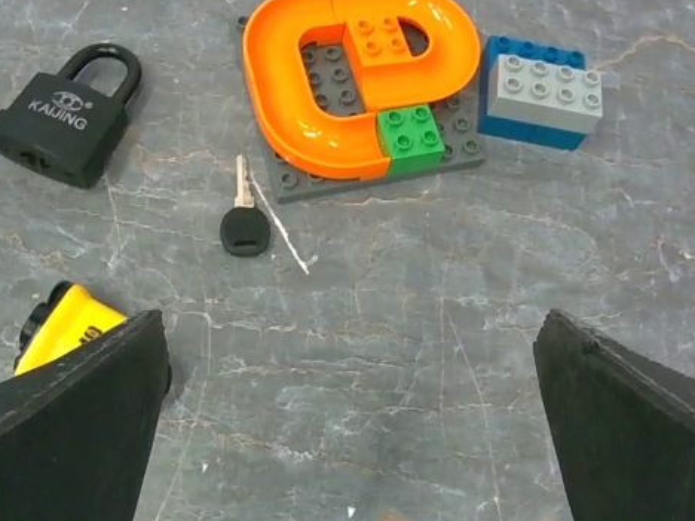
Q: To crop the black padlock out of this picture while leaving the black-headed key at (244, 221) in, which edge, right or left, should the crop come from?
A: left
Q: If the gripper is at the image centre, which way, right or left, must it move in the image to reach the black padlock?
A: left
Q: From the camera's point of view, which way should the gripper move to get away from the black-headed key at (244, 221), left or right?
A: right
